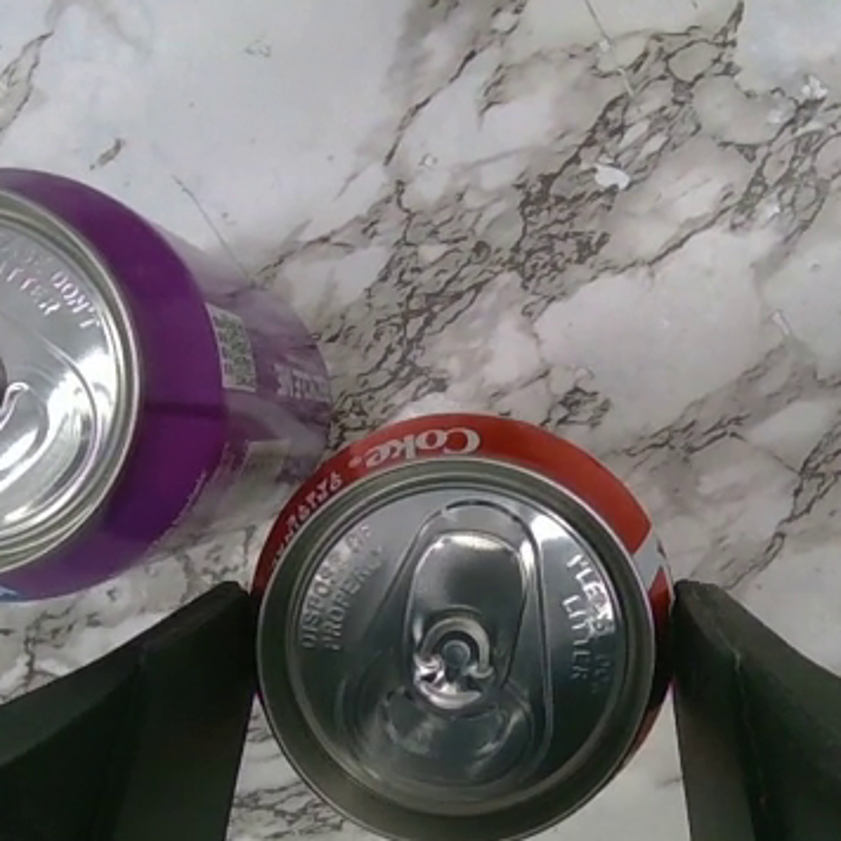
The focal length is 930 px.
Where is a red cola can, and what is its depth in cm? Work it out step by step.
Position in the image: (461, 582)
Edge pixels: (261, 630), (665, 630)
Apparent size = 665 - 261 = 404 px
Real size: about 5.6 cm
Depth = focal length * real size / apparent size = 930 * 5.6 / 404 = 12.9 cm
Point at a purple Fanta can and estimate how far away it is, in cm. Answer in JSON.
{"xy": [15, 393], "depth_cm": 12.3}
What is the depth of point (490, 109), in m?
0.233
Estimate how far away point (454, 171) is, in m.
0.234
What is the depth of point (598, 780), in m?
0.127
